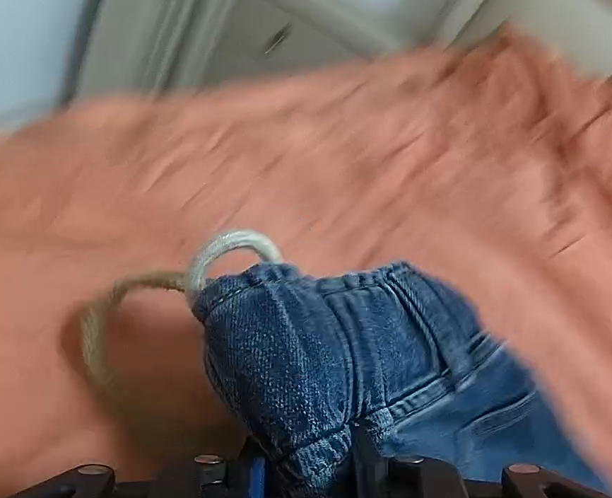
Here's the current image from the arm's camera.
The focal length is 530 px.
Between the spot at pixel (449, 233) and the spot at pixel (305, 465), the one that lies farther from the camera is the spot at pixel (449, 233).
The spot at pixel (341, 364) sits 5.3 inches from the camera.
The scene depth at the blue denim pants seen at (345, 360) is 5.4 inches.
The estimated depth of the spot at pixel (172, 161) from the camera is 11.4 inches.
The spot at pixel (341, 364) and the spot at pixel (449, 233) are 10.9 inches apart.
Measured from the camera, the farther of the spot at pixel (400, 128) and the spot at pixel (493, 1) is the spot at pixel (493, 1).
Going straight from the blue denim pants seen at (345, 360) to the spot at pixel (172, 161) covers 7.6 inches.
Measured in 3D, the distance from the spot at pixel (305, 465) to the spot at pixel (520, 269) is 13.4 inches.
